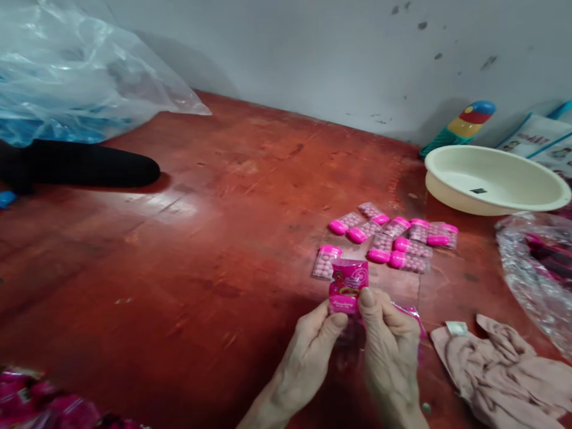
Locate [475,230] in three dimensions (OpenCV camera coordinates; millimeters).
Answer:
(443, 50, 363)

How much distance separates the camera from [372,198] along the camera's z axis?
419mm

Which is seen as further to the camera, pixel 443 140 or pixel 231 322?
pixel 443 140

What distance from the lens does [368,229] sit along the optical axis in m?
0.354

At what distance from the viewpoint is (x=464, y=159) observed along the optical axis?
0.404 m

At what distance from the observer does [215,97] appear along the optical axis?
79.8 centimetres

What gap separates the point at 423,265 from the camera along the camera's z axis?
0.988 feet

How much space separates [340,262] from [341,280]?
0.027 m

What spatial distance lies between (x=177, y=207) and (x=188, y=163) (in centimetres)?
17.3

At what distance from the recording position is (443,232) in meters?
0.338

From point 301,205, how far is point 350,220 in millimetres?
114

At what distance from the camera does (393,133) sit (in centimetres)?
61.1

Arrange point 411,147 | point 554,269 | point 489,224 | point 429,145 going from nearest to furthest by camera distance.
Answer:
point 554,269, point 489,224, point 429,145, point 411,147

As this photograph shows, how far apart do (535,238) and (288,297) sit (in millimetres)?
516

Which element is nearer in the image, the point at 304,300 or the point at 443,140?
the point at 304,300

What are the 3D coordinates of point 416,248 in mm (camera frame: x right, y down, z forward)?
(254, 88, 325)

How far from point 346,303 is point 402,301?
0.164 m

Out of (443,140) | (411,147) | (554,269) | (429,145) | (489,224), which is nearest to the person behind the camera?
(554,269)

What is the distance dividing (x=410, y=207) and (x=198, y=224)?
456 mm

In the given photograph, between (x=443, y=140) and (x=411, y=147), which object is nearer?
(x=443, y=140)

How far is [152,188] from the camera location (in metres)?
0.455

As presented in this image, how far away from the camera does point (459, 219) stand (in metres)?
0.385

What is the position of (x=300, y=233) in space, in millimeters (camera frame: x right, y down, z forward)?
(31, 48, 361)
